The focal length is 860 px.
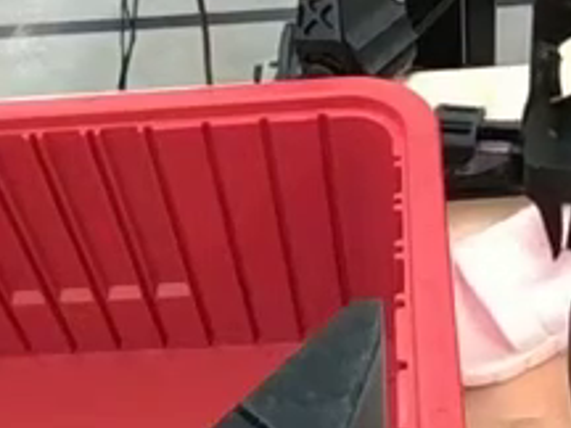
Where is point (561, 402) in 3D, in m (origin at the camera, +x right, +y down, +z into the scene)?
(0.177, 0.121, 0.532)

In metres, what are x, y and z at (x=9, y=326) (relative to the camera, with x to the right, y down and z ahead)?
(-0.180, 0.074, 0.599)

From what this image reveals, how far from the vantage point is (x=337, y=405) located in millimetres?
75

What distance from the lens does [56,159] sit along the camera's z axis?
500 mm

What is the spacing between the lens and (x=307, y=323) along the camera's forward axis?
0.570 meters

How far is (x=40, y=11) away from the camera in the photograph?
2.938m

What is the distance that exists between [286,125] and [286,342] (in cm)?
17.8

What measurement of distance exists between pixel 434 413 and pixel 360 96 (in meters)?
0.199

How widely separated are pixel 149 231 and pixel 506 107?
382mm

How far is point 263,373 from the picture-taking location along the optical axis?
576 mm

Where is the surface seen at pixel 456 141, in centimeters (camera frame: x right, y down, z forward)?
(13.7, -5.8, 66.9)

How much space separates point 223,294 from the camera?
558mm

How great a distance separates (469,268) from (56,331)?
0.288 meters

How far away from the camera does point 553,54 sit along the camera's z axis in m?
0.470

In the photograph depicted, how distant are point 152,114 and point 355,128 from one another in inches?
4.34

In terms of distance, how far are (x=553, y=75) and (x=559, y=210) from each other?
0.093 m

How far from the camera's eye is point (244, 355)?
589mm

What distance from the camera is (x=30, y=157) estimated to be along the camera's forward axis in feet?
1.638
